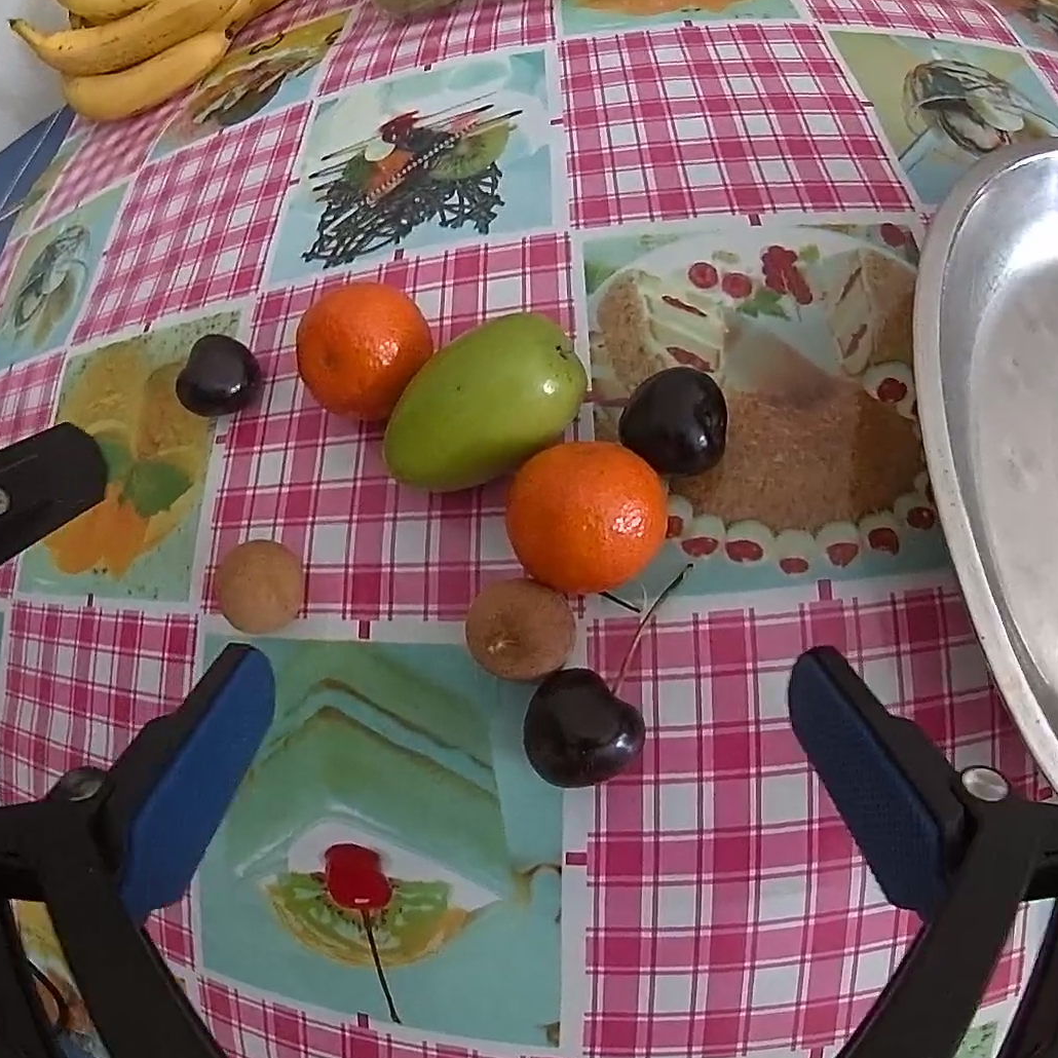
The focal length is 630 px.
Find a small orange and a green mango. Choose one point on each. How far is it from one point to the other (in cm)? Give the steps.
Small orange: pixel (582, 505), depth ≈ 13.5 cm
Green mango: pixel (503, 390), depth ≈ 15.1 cm
Gap in the image plane ≈ 3.2 cm
Depth gap = 15.1 - 13.5 = 1.6 cm
Straight-line distance = √(gap in the image plane² + depth gap²) = √(3.2² + 1.6²) = 3.6 cm
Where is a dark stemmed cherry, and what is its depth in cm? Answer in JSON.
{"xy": [218, 381], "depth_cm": 19.2}
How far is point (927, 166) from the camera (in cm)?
18.3
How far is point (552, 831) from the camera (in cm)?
14.0
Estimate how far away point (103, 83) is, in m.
0.32
